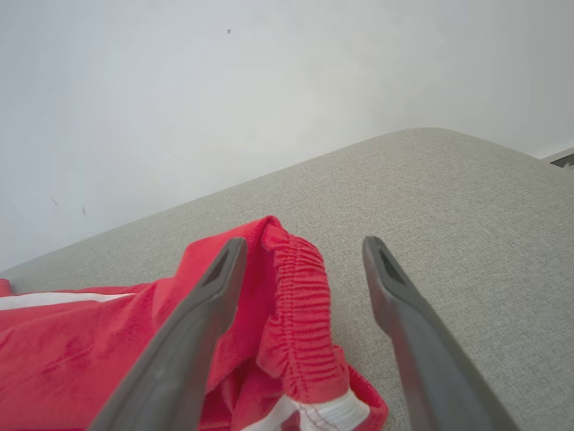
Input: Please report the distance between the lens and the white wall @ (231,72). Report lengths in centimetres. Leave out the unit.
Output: 49.5
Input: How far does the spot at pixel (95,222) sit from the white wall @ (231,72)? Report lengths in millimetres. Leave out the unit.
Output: 379
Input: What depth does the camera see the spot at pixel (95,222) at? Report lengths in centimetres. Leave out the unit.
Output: 58.0
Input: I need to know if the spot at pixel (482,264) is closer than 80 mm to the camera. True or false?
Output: false
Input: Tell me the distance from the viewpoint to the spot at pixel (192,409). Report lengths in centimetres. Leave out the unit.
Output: 6.6
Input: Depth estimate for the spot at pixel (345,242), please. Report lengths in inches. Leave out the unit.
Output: 9.8
